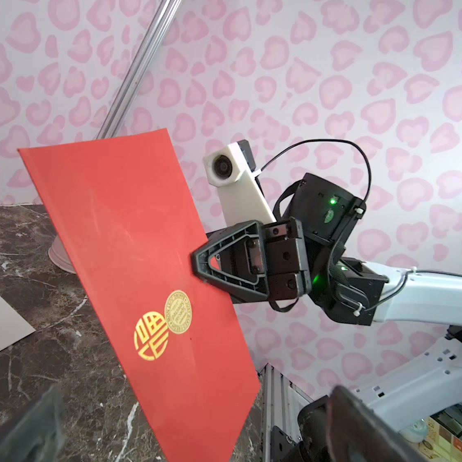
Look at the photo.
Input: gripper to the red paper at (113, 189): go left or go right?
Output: left
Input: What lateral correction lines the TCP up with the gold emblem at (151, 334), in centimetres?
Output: left by 2.4 centimetres
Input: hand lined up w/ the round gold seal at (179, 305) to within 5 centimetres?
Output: yes
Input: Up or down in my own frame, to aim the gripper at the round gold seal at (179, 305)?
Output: down
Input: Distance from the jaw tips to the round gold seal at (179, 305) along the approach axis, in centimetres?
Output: 8.2 centimetres
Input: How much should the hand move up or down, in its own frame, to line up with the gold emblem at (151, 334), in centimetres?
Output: down by 2.6 centimetres
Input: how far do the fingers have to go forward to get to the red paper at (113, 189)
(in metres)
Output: 0.087 metres
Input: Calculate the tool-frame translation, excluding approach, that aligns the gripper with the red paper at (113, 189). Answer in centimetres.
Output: left by 4.4 centimetres, up by 4.4 centimetres
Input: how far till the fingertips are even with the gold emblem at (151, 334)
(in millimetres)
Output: 57 millimetres
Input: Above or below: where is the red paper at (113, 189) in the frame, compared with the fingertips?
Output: above
